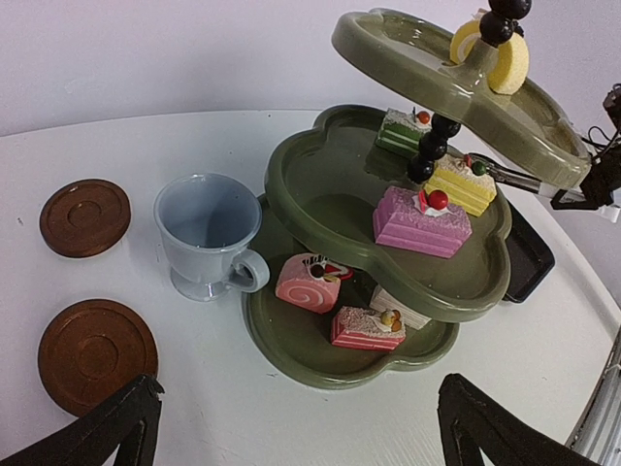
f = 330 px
Prompt: The spot at (203, 18) vs the pale blue cup at (206, 236): is the first one nearer the camera?
Response: No.

Prompt: Which sits further from the lens, the spot at (324, 306) or the green tiered stand at (330, 199)?
Response: The spot at (324, 306).

Prompt: Is the spot at (38, 107) more remote from the camera than the spot at (55, 316)?
Response: Yes.

Prompt: Which has more distance from the camera: the spot at (112, 427) or the spot at (305, 82)?
Response: The spot at (305, 82).

Prompt: Distance of the spot at (205, 374) from the lens? No need to be exact. Say it as you would aloud.
Response: Twenty-five centimetres.

Prompt: How distant is the spot at (38, 107) from the spot at (112, 427)? No need to be exact. Say it as you would aloud.
Response: Fifty-three centimetres.

Prompt: Distance, the green tiered stand at (330, 199) to the pale blue cup at (206, 236)? No need to be exact. Say it as you would aloud.
Response: Fourteen centimetres.

